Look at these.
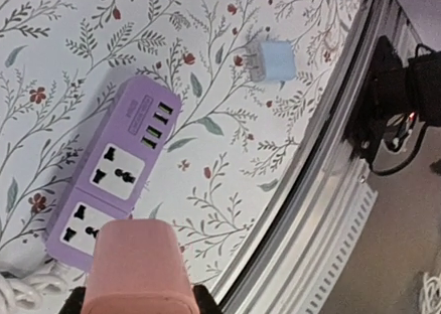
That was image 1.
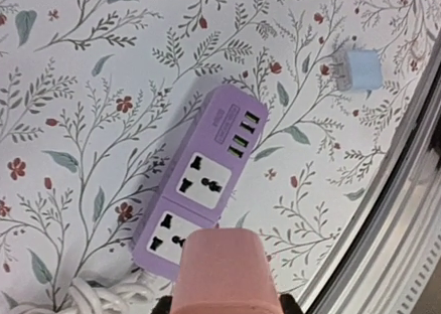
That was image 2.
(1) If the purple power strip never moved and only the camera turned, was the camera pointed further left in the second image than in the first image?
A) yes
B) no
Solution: A) yes
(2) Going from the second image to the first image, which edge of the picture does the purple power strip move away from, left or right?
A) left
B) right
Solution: B) right
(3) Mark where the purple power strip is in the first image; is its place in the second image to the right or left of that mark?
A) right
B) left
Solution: A) right
